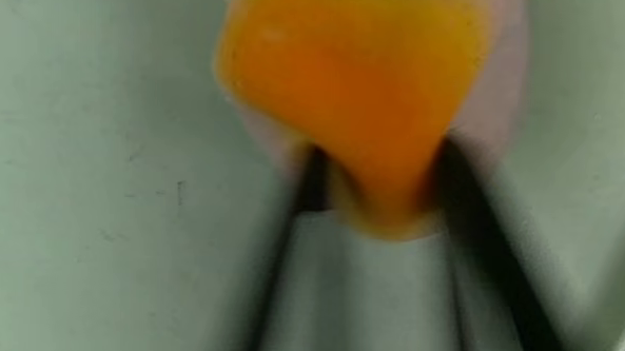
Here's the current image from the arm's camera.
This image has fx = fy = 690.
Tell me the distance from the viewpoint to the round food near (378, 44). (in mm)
about 103 mm
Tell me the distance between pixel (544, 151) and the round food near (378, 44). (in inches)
about 2.6 in
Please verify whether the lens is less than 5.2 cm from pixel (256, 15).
no
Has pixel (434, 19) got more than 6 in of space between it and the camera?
no
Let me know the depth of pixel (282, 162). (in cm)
about 13.1 cm
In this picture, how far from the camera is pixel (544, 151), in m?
about 0.152 m
